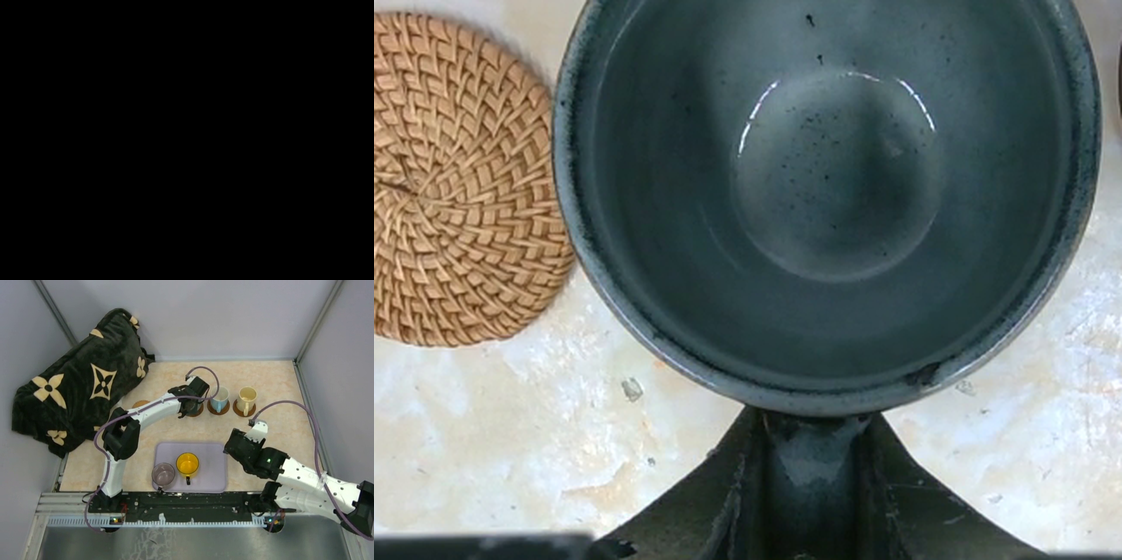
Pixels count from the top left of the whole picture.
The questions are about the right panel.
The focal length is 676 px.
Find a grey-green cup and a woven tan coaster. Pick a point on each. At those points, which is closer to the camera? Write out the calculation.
Grey-green cup: pixel (830, 147), depth ≈ 12.5 cm
Woven tan coaster: pixel (412, 180), depth ≈ 19.6 cm
Comparison: 12.5 < 19.6
Closer: grey-green cup
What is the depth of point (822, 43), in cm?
11.8
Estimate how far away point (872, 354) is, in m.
0.11
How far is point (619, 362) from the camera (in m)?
0.21
